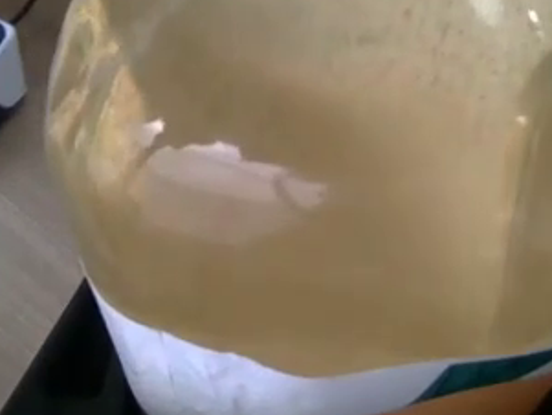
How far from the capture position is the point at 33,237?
0.404 metres

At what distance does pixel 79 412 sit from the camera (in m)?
0.080

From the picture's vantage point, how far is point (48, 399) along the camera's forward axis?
0.081m

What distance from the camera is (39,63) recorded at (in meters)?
0.484

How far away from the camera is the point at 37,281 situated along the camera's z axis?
1.276ft

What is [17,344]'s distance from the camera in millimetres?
364

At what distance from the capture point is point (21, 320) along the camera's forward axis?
37.2cm

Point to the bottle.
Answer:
(347, 228)

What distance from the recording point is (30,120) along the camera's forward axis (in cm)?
45.4
